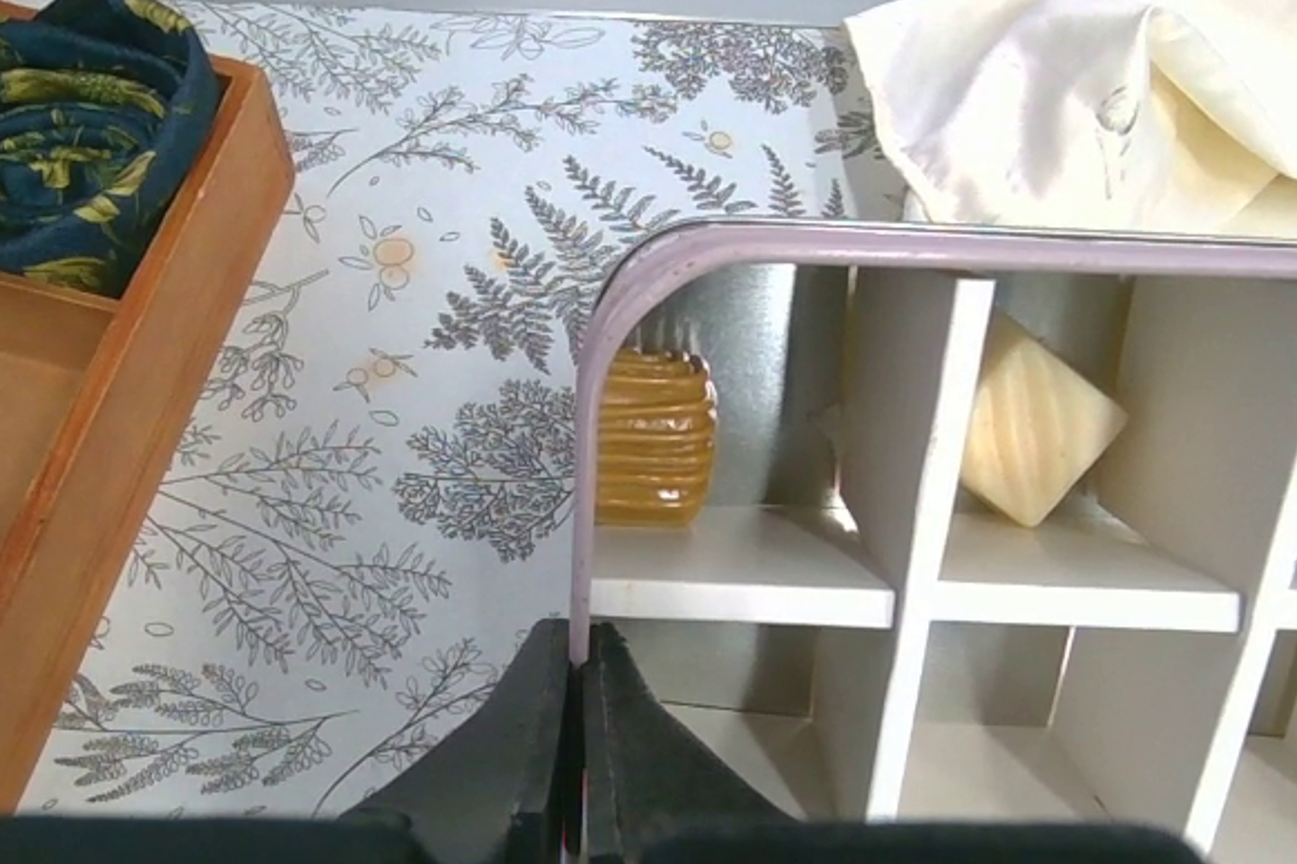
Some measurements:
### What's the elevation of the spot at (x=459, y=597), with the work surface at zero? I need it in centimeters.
The spot at (x=459, y=597) is 0.0 cm above the work surface.

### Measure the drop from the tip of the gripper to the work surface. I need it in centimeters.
The tool tip's height over the work surface is 12.6 cm.

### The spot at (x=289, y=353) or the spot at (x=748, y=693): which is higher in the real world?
Of the spot at (x=289, y=353) and the spot at (x=748, y=693), the spot at (x=748, y=693) is higher.

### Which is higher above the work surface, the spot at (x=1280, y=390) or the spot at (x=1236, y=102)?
Of the spot at (x=1280, y=390) and the spot at (x=1236, y=102), the spot at (x=1280, y=390) is higher.

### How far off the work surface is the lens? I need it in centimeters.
The lens's height over the work surface is 27.2 cm.

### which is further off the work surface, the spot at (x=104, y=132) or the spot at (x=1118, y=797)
Of the spot at (x=104, y=132) and the spot at (x=1118, y=797), the spot at (x=1118, y=797) is higher.

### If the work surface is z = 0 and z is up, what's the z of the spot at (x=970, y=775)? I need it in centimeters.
Measured up from the work surface, the spot at (x=970, y=775) is at 10.9 cm.

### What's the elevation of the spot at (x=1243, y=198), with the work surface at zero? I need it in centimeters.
Relative to the work surface, the height of the spot at (x=1243, y=198) is 3.0 cm.

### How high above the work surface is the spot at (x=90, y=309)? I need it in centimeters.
Measured up from the work surface, the spot at (x=90, y=309) is at 4.6 cm.

